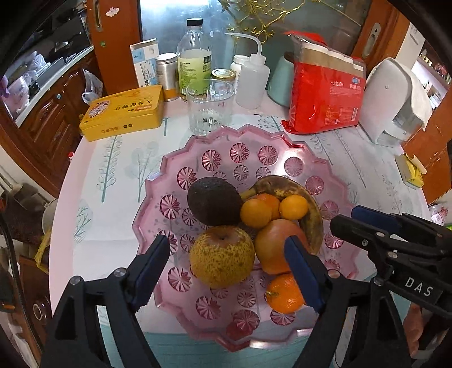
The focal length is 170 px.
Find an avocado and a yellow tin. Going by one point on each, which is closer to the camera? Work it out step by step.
Avocado: pixel (214, 201), depth ≈ 18.5 cm
Yellow tin: pixel (124, 112), depth ≈ 26.8 cm
Compare the depths: 18.5 < 26.8
Closer: avocado
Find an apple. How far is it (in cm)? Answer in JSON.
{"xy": [274, 246], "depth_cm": 16.9}
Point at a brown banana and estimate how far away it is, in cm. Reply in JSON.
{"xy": [314, 223], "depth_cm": 20.0}
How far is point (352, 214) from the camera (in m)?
0.147
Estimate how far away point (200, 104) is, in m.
0.248
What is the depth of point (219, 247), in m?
0.158
